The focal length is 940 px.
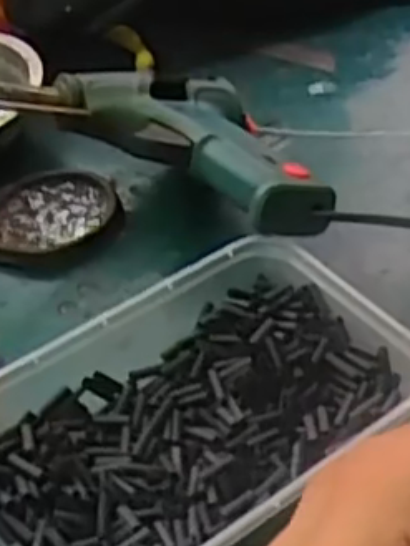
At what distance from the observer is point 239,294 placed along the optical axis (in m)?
0.393

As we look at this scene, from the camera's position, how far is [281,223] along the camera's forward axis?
39.9 centimetres

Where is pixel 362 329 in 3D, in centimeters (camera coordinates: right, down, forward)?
(6.1, 2.2, 35.7)

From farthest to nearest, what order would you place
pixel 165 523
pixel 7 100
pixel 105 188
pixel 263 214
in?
pixel 105 188 > pixel 7 100 > pixel 263 214 > pixel 165 523

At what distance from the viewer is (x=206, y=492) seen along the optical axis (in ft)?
1.085

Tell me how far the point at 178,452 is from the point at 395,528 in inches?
5.68

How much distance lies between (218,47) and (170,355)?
0.271m

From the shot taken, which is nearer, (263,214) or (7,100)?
(263,214)

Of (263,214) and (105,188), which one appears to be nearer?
(263,214)

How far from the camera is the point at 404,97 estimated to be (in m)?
0.518

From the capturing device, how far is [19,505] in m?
0.331

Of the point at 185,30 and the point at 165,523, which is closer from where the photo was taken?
the point at 165,523

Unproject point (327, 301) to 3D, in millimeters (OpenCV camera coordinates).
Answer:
(49, 11, 368)

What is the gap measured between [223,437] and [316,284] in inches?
2.81

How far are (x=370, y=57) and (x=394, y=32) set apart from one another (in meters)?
0.031

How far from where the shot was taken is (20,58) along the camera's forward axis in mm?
532

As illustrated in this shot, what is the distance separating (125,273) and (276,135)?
0.386ft

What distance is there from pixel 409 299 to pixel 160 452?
134 millimetres

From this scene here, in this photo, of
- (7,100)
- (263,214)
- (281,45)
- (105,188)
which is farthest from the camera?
(281,45)

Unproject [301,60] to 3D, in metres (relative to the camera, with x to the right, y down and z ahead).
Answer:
(0.059, -0.130, 0.564)

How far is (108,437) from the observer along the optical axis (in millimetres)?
364

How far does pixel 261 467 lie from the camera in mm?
339

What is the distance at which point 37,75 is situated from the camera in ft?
1.700
